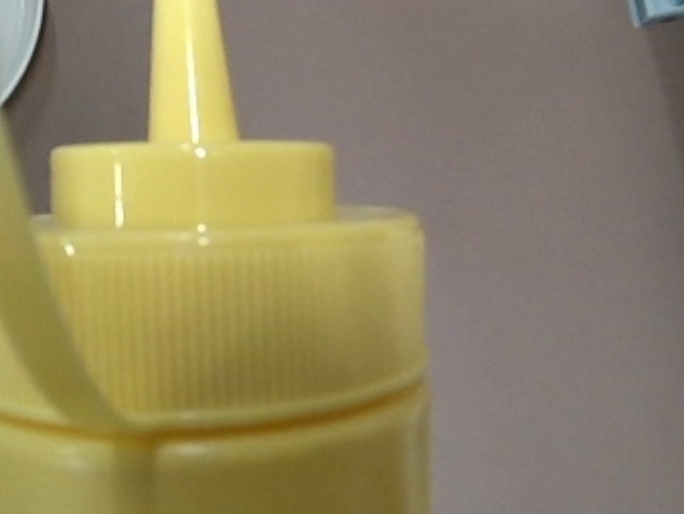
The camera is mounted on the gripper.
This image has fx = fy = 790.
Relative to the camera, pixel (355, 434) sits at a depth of 8.5 centimeters.
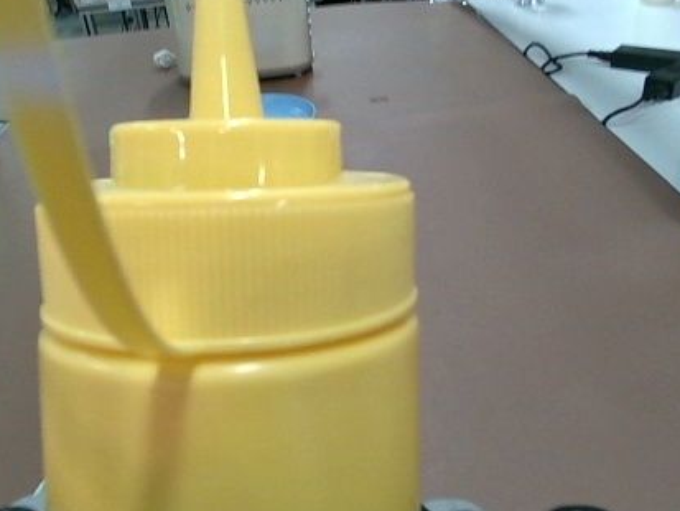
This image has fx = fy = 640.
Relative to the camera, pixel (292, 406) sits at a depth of 7.9 centimeters.
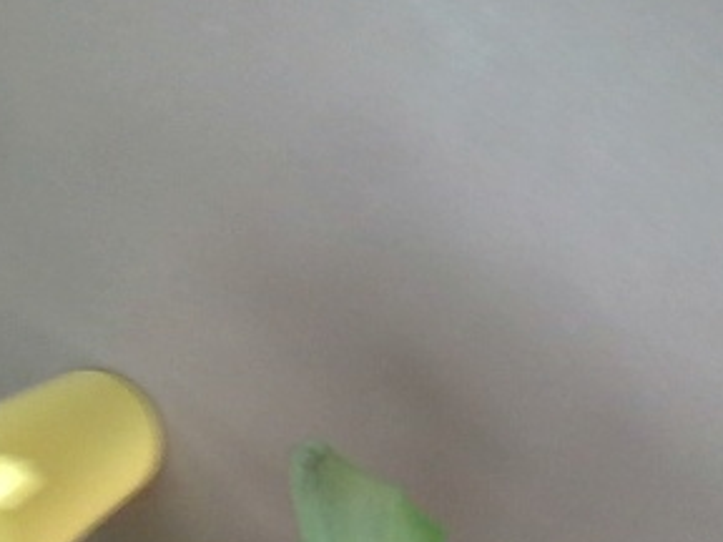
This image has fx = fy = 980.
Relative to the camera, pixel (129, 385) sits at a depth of 45.2 centimeters.
